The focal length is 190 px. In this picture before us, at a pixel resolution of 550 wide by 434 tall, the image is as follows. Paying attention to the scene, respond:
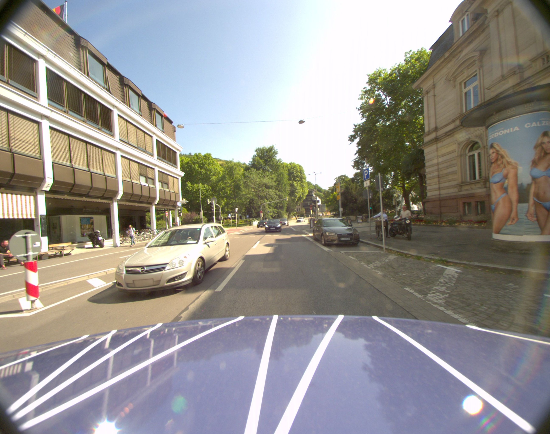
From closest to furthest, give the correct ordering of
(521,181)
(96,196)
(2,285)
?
(521,181), (2,285), (96,196)

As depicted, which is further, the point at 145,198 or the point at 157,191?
the point at 157,191

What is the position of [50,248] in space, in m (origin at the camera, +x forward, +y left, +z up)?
(10.62, 12.39, -1.61)

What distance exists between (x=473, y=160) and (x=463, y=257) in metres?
11.5

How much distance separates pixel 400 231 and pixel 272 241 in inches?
300

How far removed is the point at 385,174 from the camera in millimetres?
32539

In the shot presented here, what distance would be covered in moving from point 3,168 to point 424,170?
1070 inches

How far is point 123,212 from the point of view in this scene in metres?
19.1

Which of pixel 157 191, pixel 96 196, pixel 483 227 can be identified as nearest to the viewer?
pixel 483 227

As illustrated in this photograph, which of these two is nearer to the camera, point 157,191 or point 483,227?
point 483,227

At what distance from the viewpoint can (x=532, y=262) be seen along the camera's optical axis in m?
5.07

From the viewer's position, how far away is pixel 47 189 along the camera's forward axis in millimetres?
10366

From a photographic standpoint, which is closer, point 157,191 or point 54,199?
point 54,199

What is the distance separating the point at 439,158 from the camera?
14.9 meters

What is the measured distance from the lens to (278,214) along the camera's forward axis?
66680 millimetres

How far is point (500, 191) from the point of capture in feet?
19.0

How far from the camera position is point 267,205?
183 ft

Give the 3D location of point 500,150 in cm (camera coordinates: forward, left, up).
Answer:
(573, -666, 204)

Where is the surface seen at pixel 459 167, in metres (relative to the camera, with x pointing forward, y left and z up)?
(13.28, -12.58, 3.52)

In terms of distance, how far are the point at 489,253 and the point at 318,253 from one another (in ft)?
18.0

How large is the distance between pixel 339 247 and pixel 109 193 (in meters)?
16.3

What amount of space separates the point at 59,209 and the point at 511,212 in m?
23.5

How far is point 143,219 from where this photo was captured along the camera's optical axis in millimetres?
22260
